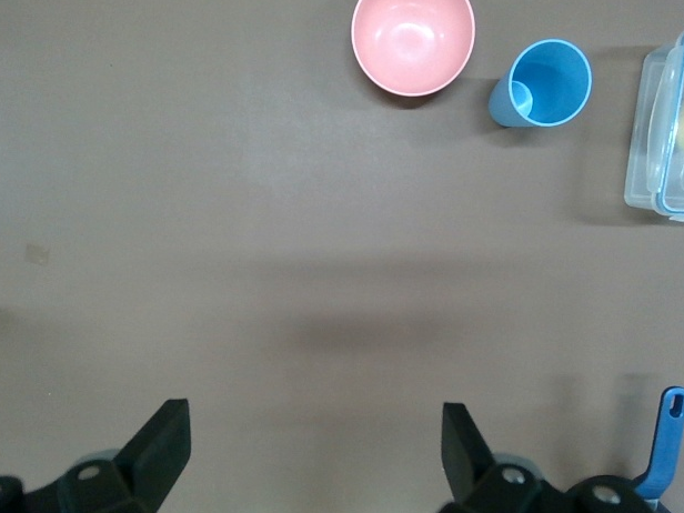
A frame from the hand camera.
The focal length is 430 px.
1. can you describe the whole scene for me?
it's a view of a plain greyish-beige surface with a pink bowl, a blue cup and a clear container with blue edging near the top and right. two black gripper fingers reach in from the bottom, and a blue handle with a hole in its end shows at the lower right. most of the surface in the middle is bare.
2. More than 20cm between the camera and the pink bowl near (413, 37)?
Yes.
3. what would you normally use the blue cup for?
drinking from
4. Next, the distance between the pink bowl near (413, 37) and the blue tumbler near (544, 86).
I get 16.4cm.
5. If I'm looking through this camera, how far away is the blue tumbler near (544, 86)?
49.3cm.
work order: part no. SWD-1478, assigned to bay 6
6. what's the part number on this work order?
SWD-1478
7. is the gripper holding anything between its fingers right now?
no, the space between the two black fingers is empty.
